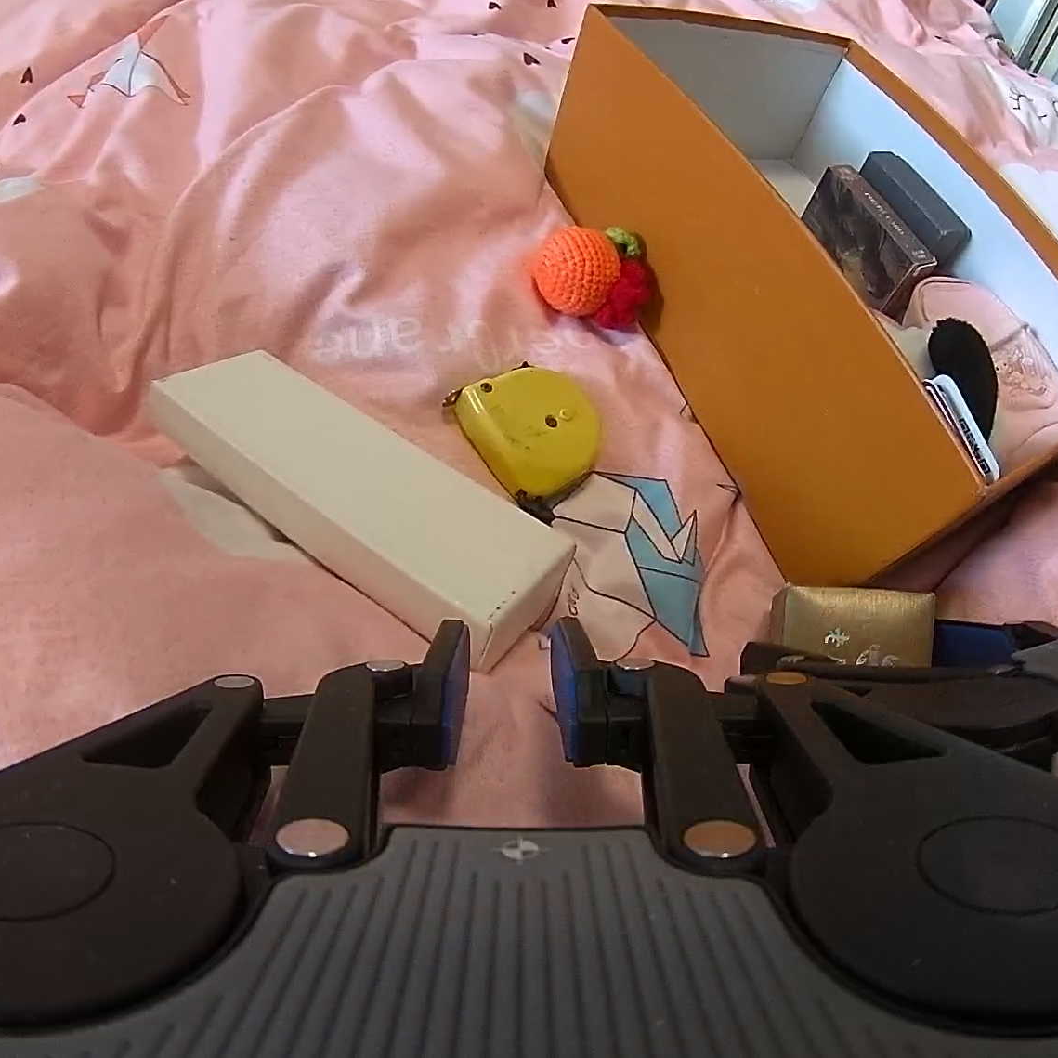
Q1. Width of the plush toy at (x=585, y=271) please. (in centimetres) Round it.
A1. 6

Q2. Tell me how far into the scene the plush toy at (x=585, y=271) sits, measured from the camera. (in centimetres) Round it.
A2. 30

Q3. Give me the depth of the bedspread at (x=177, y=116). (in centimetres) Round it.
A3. 33

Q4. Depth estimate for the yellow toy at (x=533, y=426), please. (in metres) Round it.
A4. 0.27

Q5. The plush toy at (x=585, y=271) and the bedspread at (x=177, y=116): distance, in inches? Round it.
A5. 10

